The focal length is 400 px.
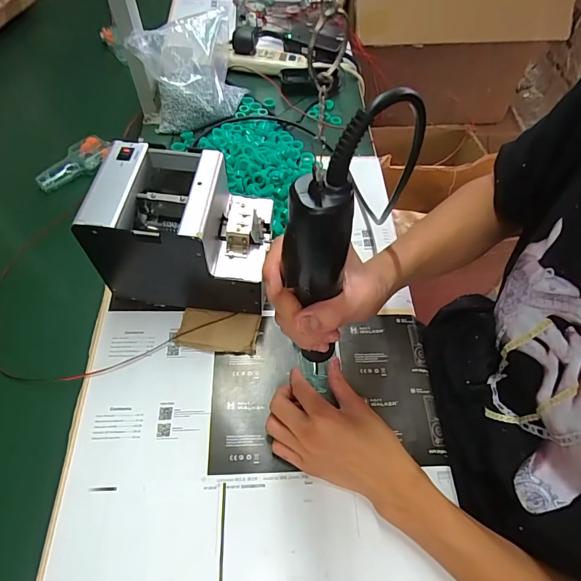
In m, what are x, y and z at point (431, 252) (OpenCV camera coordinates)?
(0.143, -0.039, 0.404)

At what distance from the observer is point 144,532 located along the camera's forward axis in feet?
1.227

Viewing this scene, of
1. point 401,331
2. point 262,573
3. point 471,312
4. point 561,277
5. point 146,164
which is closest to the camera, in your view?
point 561,277

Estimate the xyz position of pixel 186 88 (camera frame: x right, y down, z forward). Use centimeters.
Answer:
(-16.5, -32.0, 62.8)

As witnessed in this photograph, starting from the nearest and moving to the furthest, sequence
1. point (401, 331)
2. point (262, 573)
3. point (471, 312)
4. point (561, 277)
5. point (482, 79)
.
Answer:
point (561, 277), point (262, 573), point (401, 331), point (471, 312), point (482, 79)

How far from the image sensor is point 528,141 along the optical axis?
386mm

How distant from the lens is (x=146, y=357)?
1.515ft

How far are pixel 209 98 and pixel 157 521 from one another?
1.989ft

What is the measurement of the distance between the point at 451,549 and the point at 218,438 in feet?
0.782

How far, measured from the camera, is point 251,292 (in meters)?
0.443

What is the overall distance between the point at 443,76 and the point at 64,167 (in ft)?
3.182

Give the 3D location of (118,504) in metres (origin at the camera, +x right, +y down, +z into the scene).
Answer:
(-0.166, 0.207, 0.383)

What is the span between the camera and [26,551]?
38.3 centimetres

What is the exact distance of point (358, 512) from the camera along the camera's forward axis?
15.53 inches

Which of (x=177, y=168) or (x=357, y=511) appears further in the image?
(x=177, y=168)

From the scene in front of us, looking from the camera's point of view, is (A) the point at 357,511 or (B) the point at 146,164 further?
(B) the point at 146,164

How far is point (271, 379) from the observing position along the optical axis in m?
0.458

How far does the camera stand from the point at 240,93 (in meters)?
0.728

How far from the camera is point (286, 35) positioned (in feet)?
2.716

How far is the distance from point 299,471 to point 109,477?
189 mm

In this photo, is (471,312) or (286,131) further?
(286,131)

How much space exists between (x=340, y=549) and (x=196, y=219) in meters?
0.345

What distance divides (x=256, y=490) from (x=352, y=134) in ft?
1.138
